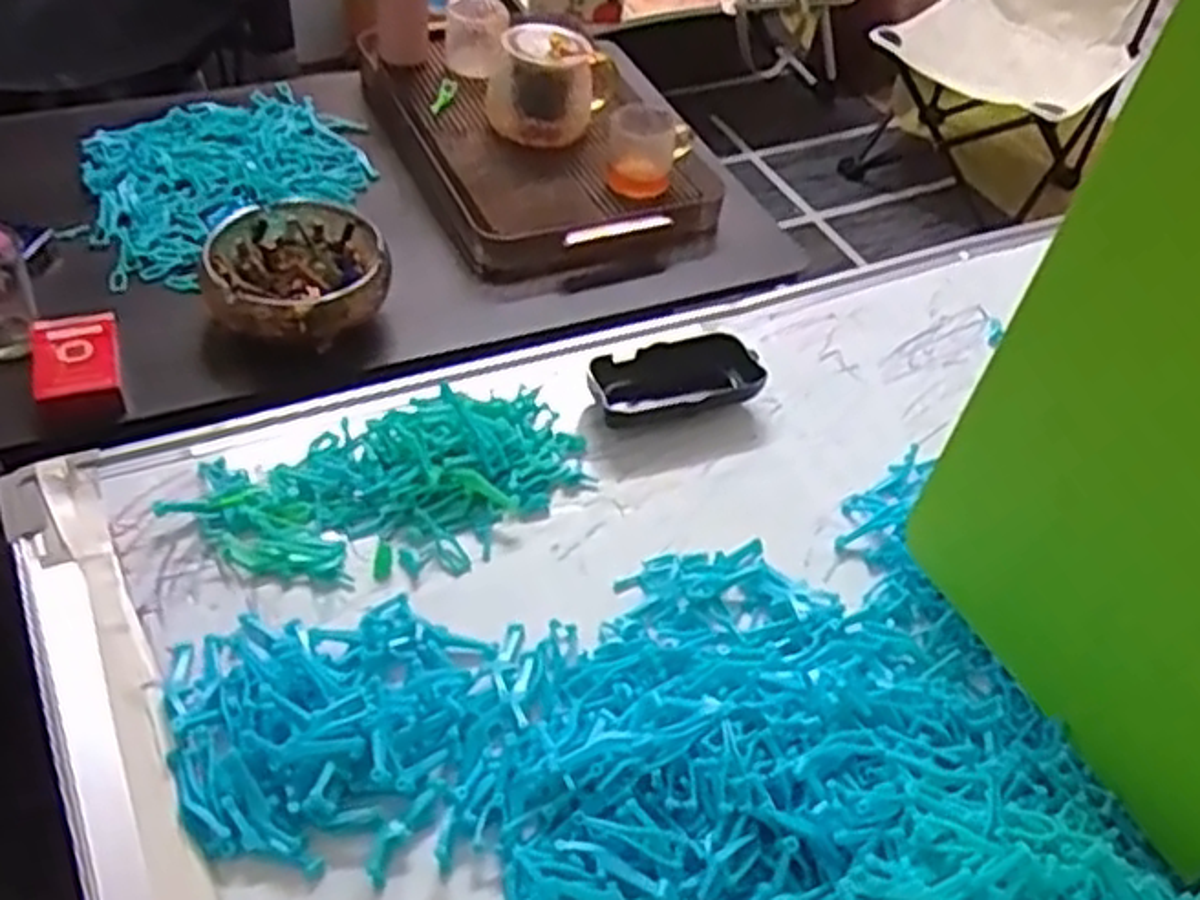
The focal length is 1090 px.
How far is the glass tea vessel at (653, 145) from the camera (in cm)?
99.5
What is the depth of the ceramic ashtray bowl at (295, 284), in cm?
87.3
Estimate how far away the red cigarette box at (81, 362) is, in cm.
81.6
